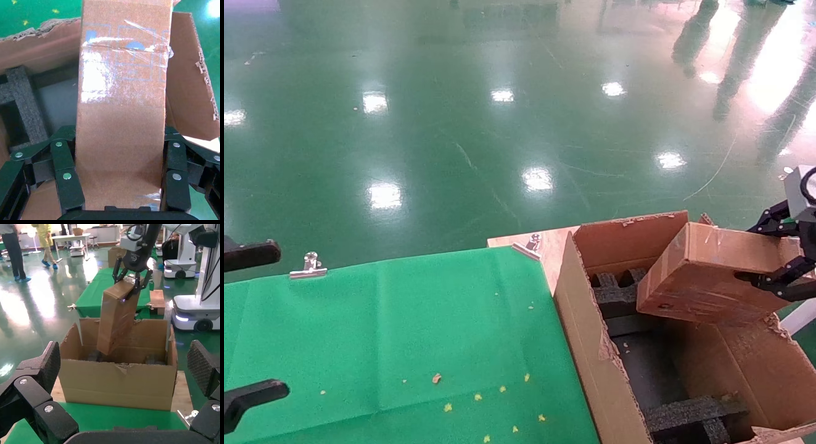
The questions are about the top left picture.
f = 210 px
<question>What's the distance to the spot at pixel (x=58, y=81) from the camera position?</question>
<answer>The spot at pixel (x=58, y=81) sits about 0.541m away.</answer>
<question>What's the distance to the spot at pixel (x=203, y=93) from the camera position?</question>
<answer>The spot at pixel (x=203, y=93) sits about 0.364m away.</answer>
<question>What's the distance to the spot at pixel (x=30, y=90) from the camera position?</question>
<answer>The spot at pixel (x=30, y=90) sits about 0.434m away.</answer>
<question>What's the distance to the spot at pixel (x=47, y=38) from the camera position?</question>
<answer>The spot at pixel (x=47, y=38) sits about 0.322m away.</answer>
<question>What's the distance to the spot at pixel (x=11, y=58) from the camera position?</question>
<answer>The spot at pixel (x=11, y=58) sits about 0.362m away.</answer>
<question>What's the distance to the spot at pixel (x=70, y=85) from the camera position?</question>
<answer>The spot at pixel (x=70, y=85) sits about 0.545m away.</answer>
